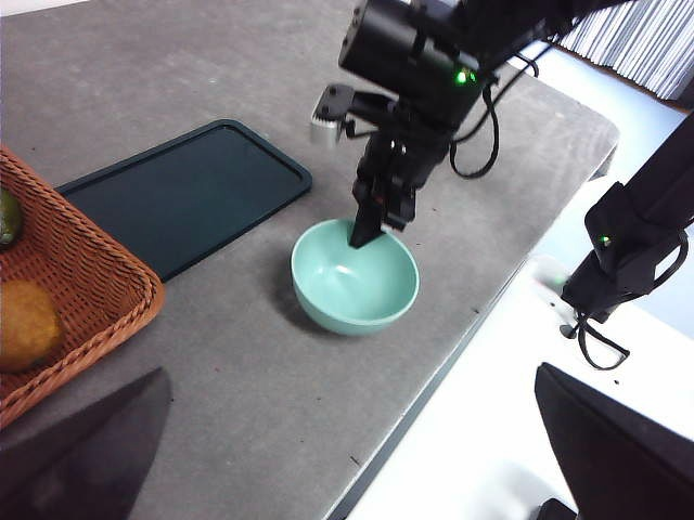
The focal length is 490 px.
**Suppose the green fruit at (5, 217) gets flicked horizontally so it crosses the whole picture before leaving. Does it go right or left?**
right

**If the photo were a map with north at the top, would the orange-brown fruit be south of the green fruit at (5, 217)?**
yes

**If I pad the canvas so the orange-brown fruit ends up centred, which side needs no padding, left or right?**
right

